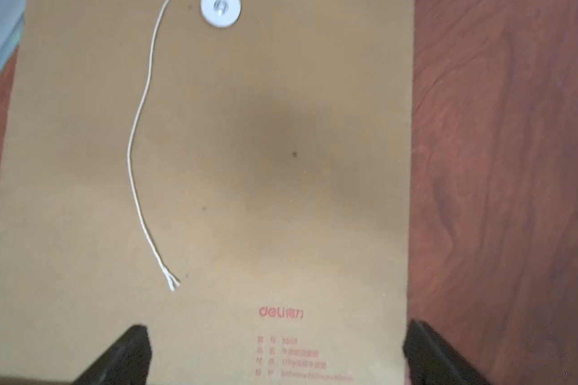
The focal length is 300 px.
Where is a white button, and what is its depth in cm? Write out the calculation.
Position in the image: (219, 2)
Edges: (201, 6), (240, 6)
Apparent span = 240 − 201 = 39 px
True span ≈ 2.5 cm
Depth = focal length × true span ÷ apparent span = 300 × 2.5 ÷ 39 = 19.2 cm
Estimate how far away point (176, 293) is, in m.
0.174
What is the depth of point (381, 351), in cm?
17.5
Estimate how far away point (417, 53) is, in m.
0.196
